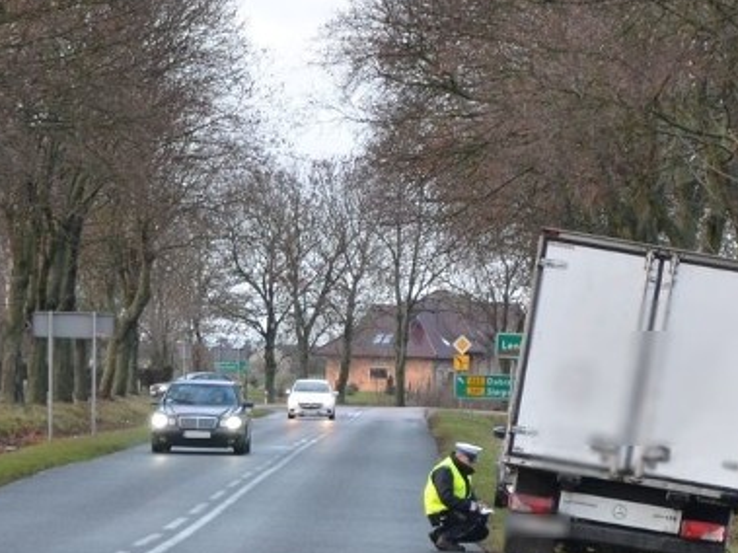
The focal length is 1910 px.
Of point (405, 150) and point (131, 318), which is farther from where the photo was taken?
point (131, 318)

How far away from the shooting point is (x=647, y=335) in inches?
689

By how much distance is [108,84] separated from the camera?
120ft

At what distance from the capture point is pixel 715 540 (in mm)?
17902

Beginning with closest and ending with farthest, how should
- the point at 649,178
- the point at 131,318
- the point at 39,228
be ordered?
the point at 649,178, the point at 39,228, the point at 131,318

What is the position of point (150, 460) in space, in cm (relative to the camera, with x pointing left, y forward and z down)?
(446, 3886, 377)

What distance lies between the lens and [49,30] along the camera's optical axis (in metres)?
32.0

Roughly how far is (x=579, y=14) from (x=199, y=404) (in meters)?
17.5

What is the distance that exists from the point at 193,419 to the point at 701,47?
18.2 m

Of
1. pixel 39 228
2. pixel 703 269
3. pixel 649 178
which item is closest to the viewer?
pixel 703 269

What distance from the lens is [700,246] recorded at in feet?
135

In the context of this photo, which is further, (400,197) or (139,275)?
(139,275)

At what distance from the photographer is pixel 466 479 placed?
21078 mm

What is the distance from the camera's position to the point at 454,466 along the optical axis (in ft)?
67.7

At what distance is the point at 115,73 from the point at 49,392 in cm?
1053

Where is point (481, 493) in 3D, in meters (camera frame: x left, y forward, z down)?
(-1.88, 32.06, 3.63)

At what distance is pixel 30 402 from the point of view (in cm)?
5616

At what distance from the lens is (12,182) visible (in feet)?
129

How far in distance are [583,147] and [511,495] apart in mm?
13084

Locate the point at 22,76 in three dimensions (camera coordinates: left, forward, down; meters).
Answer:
(5.19, 28.45, -3.00)

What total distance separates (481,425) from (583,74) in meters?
31.6

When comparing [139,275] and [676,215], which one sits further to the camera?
[139,275]

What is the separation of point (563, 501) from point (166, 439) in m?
24.1
